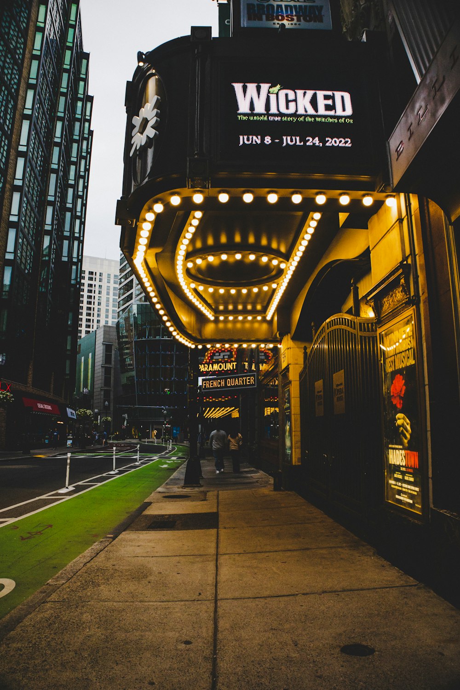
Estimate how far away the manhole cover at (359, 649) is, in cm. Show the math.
Endpoints: (340, 648), (375, 651)
Physical size ≈ 24.9 cm
Size in the image = √((375 − 340)² + (651 − 648)²) = 35 px
Focal length ≈ 420 px
Distance from the camera = focal length × physical size ÷ size in the image = 420 × 24.9 ÷ 35 = 298.8 cm
